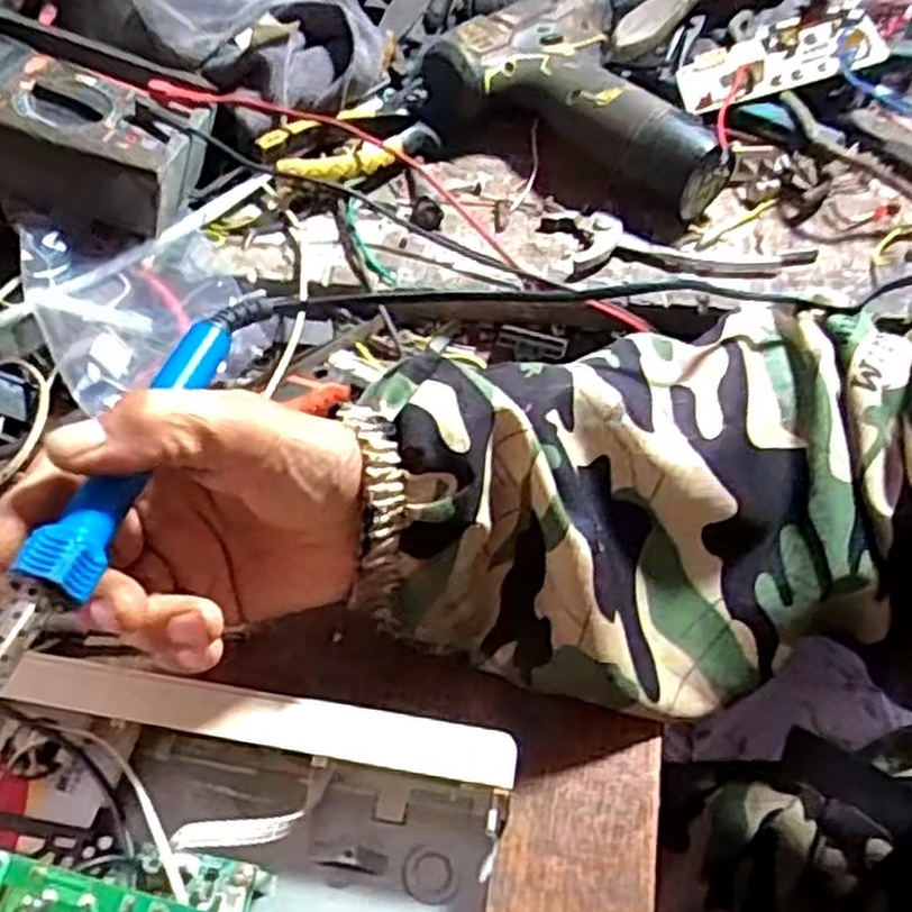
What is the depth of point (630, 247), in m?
0.480
